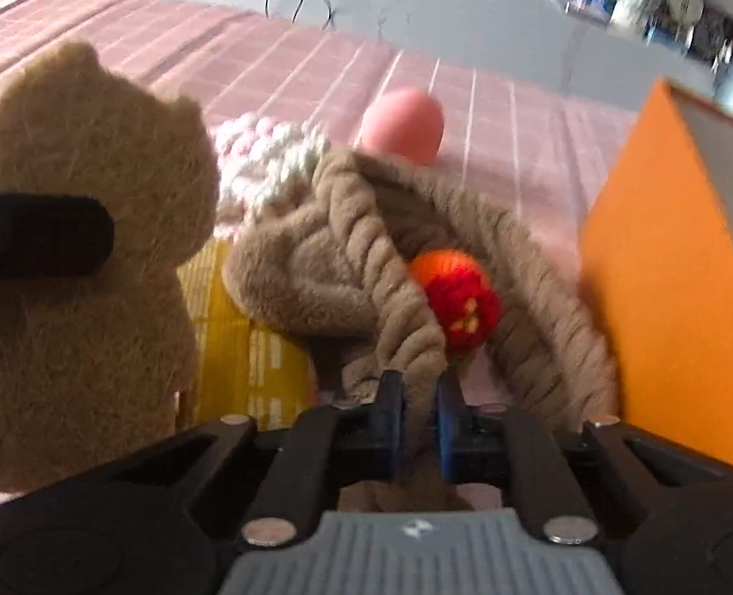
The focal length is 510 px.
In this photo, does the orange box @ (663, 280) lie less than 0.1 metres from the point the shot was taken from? No.
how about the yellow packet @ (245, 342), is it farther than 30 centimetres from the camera No.
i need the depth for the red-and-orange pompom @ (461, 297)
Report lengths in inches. 7.8 inches.
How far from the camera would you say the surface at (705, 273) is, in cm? 13.0 centimetres.
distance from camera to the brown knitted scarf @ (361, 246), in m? 0.197 metres.
